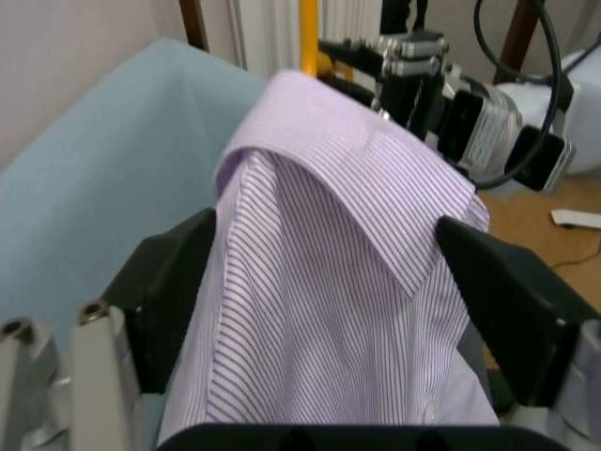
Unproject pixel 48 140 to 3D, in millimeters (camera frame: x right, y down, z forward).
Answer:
(-351, -91, 426)

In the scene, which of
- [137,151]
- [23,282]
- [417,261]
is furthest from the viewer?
[137,151]

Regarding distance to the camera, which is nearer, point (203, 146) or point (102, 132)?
point (102, 132)

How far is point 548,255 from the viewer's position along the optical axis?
1216 millimetres

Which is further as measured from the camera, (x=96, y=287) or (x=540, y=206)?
(x=540, y=206)

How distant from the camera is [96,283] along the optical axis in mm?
458

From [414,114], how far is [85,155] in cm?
45.7

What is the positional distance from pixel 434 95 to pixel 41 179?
48.1 cm

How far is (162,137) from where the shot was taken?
58.0 cm

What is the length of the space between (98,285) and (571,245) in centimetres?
160.9

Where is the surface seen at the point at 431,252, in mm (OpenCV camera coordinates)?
(60, 9, 137)

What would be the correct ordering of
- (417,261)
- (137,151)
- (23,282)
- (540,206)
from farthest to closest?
(540,206) → (137,151) → (23,282) → (417,261)

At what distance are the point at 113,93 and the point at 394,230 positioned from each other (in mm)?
545

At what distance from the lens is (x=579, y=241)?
1.238 m

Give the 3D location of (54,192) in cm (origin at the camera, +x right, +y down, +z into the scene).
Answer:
(-32.8, -3.5, 40.9)

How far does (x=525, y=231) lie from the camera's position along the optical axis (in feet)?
4.218

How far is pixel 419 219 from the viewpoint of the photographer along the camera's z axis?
5.38 inches

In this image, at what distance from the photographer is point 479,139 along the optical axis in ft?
0.932

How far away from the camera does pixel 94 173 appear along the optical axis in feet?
1.499

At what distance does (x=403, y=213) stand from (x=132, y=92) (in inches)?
21.75

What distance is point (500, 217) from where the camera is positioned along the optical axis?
1.334 metres

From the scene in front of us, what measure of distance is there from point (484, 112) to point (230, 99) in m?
0.495
